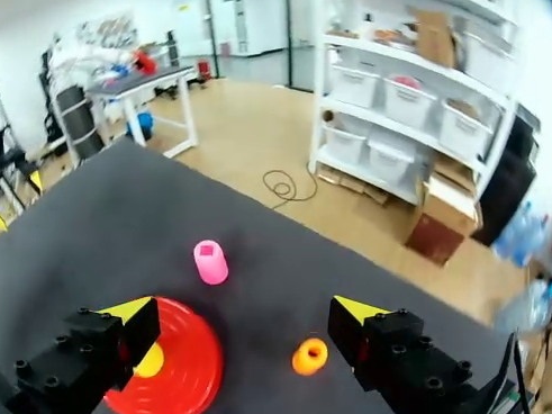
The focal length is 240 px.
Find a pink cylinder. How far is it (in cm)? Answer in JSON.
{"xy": [209, 255], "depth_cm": 28.8}
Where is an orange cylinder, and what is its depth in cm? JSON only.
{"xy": [311, 354], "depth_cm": 21.0}
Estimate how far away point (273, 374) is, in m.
0.232
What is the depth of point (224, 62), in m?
3.427
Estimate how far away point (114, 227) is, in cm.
40.1
